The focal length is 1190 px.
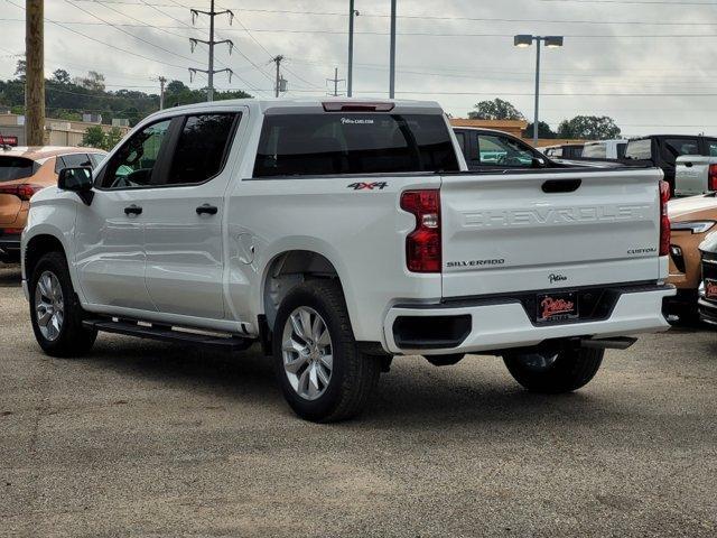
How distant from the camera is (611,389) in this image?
802 centimetres

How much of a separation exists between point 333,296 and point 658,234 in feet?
6.46

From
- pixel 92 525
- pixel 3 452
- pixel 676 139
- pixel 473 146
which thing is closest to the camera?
pixel 92 525

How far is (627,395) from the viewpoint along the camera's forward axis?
7.81 m

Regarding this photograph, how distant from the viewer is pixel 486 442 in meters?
6.44

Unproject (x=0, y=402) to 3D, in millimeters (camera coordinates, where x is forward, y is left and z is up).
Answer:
(7539, 2268, -848)

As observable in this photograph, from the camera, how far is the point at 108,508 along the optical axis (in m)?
5.16

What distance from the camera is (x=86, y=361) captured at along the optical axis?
9.29 m

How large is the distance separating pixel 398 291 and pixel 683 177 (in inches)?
577

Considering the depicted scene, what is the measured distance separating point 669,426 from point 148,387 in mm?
3493

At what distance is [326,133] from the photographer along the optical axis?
775 cm

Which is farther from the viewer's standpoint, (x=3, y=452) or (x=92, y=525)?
(x=3, y=452)

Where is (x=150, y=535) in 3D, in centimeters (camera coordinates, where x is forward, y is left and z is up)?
(478, 83, -107)

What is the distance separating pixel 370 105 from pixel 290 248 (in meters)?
1.45

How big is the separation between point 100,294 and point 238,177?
194cm

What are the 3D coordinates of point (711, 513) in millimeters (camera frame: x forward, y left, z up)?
(5082, -1510, -1045)

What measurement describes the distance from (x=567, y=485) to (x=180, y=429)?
2.34 meters

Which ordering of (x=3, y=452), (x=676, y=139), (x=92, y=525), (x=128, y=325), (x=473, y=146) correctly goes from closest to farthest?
(x=92, y=525), (x=3, y=452), (x=128, y=325), (x=473, y=146), (x=676, y=139)

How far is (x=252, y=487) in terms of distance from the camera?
550cm

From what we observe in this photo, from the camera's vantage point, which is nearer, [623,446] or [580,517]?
[580,517]

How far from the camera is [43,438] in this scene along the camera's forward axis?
257 inches

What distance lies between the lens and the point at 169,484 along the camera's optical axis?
555cm

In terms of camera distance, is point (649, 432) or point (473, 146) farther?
point (473, 146)
